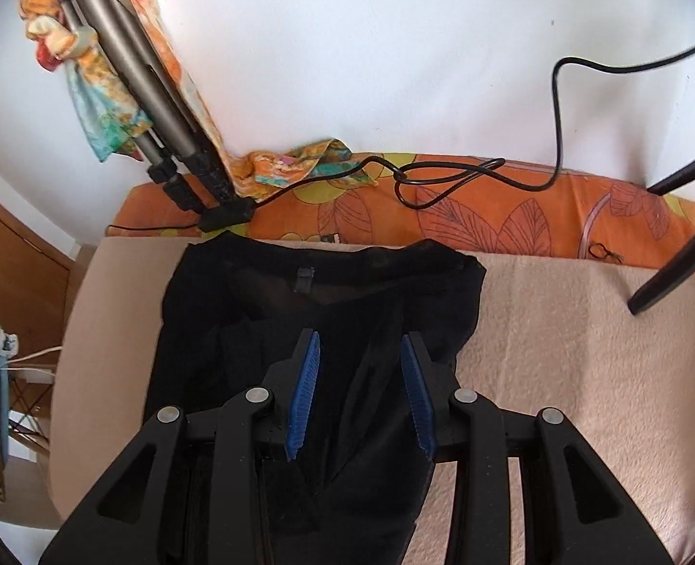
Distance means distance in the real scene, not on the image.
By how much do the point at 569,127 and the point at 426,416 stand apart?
216 millimetres

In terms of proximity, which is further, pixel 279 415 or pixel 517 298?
pixel 517 298

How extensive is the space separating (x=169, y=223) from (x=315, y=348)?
0.930ft

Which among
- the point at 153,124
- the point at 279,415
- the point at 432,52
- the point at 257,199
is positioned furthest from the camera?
the point at 257,199

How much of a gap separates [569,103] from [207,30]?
0.861ft

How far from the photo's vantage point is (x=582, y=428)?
115mm

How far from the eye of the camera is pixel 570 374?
0.428ft

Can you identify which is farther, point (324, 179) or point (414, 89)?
point (324, 179)

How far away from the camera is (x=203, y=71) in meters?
0.18

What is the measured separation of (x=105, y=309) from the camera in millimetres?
280

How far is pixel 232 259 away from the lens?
231mm

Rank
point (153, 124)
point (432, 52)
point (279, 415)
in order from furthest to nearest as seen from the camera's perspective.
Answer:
1. point (153, 124)
2. point (432, 52)
3. point (279, 415)

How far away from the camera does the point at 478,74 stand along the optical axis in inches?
5.65

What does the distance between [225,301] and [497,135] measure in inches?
9.39

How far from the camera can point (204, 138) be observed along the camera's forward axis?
19.9cm

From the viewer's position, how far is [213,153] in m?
0.21

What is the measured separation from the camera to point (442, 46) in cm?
13.3

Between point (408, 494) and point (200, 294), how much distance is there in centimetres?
20.0

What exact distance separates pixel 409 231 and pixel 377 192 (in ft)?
0.14

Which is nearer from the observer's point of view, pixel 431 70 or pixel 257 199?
pixel 431 70

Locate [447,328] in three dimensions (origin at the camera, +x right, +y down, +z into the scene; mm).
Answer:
(54, 25, 155)

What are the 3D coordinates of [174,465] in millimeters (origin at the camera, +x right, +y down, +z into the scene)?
(-42, 45, 53)

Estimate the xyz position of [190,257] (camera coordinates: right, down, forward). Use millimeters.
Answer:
(-138, -21, 237)
